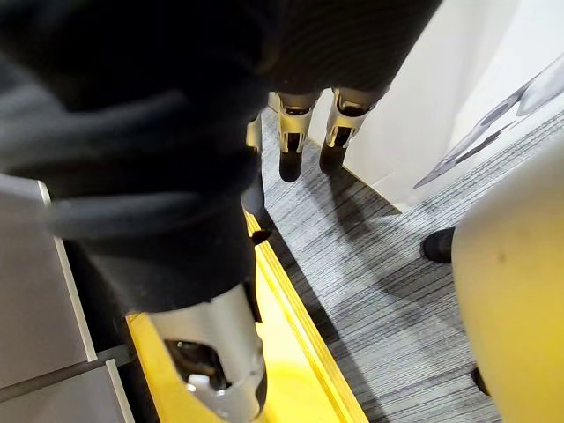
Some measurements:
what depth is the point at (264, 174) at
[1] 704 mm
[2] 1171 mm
1
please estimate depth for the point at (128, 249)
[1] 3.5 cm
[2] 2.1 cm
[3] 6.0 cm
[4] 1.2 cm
3
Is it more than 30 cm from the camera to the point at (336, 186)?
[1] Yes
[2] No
1
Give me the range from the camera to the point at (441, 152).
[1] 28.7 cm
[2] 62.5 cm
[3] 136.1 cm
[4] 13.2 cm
1
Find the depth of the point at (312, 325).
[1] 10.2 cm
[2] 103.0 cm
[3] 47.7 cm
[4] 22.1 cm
3
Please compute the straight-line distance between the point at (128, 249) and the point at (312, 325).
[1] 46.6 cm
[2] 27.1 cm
1
